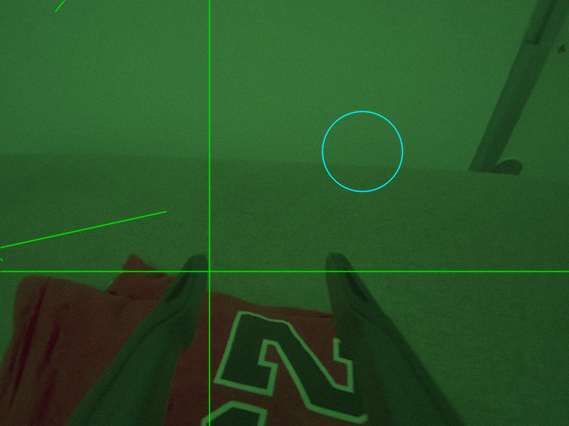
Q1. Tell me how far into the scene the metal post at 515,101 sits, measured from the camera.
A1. 46.7 cm

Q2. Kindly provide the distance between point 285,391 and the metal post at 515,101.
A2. 54.8 cm

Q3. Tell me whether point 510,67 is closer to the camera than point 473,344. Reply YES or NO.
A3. NO

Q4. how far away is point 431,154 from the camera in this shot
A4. 53.8 cm

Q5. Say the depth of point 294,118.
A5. 53.0 cm

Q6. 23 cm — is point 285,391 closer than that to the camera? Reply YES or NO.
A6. YES

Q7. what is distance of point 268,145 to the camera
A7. 57.4 cm

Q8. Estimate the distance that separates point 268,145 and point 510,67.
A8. 39.3 cm

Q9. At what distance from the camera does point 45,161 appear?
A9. 45.8 cm

